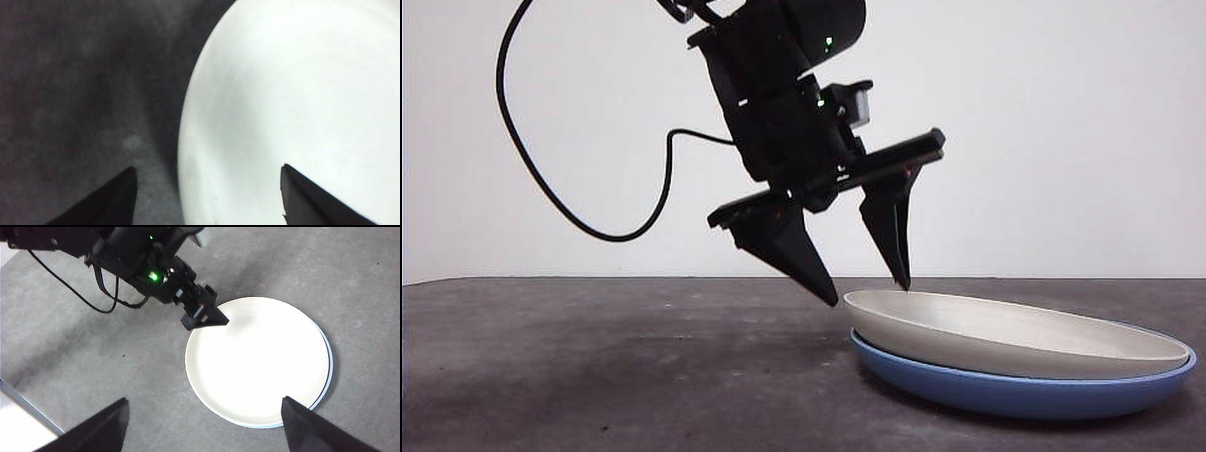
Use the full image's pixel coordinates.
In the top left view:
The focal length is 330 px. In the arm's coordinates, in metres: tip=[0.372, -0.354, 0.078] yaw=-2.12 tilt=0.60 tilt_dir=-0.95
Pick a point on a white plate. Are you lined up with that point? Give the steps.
White plate: at (322, 111)
Going straight down, the gripper lands at: (195, 172)
Gap right in the image ≈ 0.078 m
Gap up in the image ≈ 0.033 m
Image right, in the arm's axes = (cos(yaw), sin(yaw)) = (cos(-2.12), sin(-2.12)) = (-0.522, -0.853)
Image up, in the arm's axes = (-sin(yaw), cos(yaw)) = (0.853, -0.522)
Move = gap right × image right + gap up × image up = 0.078 × (-0.522, -0.853) + 0.033 × (0.853, -0.522) = (-0.013, -0.084) m
Goal = tip + move = (0.372, -0.354) + (-0.013, -0.084) = (0.359, -0.438) m
Distance to move = √((-0.013)² + (-0.084)²) = 0.085 m
Lined up (within 0.02 m)? 0.085 ≥ 0.02, so no
